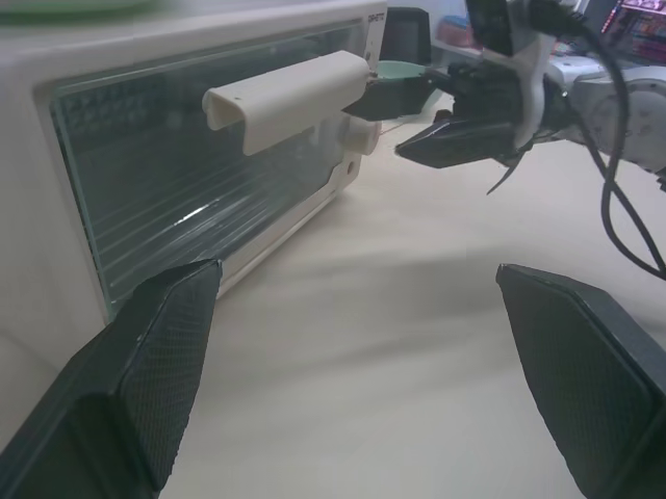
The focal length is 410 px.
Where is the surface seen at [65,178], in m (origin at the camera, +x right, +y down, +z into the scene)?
(-0.096, -0.026, 0.145)

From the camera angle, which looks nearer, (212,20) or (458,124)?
(212,20)

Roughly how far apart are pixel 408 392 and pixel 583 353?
19.8cm

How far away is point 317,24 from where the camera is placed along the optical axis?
236 mm

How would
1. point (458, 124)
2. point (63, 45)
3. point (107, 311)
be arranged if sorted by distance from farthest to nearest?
point (458, 124)
point (107, 311)
point (63, 45)

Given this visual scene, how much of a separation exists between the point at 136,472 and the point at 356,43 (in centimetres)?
28.3

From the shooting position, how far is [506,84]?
0.25 metres

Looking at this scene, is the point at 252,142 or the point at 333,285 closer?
the point at 252,142

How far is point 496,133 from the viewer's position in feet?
0.83

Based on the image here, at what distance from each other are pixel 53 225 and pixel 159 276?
0.10 metres

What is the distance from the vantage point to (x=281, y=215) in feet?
1.02

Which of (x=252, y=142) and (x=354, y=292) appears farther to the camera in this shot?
(x=354, y=292)

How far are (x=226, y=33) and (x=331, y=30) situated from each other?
0.09 metres

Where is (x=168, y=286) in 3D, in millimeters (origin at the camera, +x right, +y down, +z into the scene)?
(-30, 6, 74)

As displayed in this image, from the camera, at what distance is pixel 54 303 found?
167 millimetres

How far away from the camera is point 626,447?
0.06 metres

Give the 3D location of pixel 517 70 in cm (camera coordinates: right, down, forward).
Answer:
(11.2, -11.1, 24.7)

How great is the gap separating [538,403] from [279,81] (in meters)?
0.17

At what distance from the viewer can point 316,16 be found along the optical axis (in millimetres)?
235

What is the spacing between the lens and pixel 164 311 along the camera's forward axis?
6.9cm

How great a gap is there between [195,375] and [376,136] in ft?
1.03

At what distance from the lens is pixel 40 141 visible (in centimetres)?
12.9

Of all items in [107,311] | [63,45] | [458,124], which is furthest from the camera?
[458,124]
